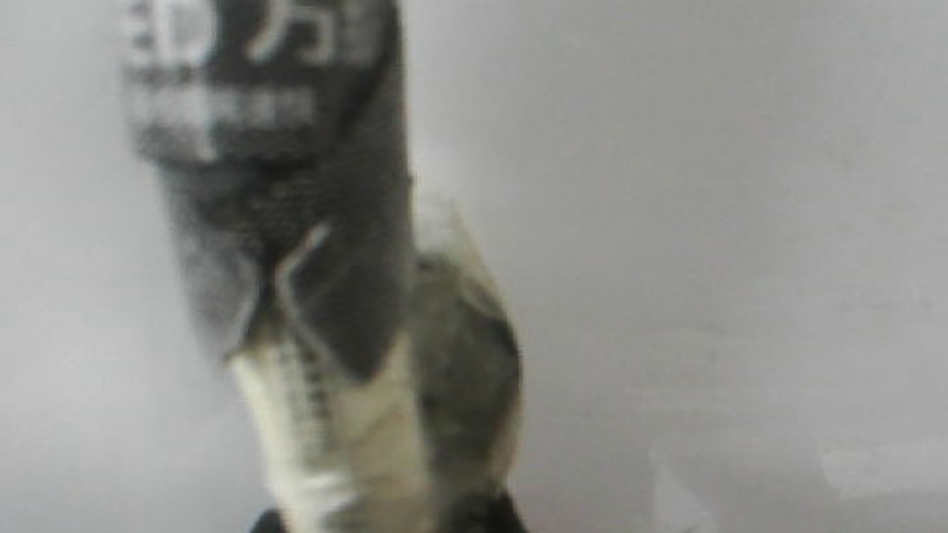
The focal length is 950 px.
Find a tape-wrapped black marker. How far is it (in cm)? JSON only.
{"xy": [260, 43], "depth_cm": 5.8}
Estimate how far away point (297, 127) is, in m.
0.061
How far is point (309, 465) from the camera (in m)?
0.085
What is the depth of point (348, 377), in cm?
7.8
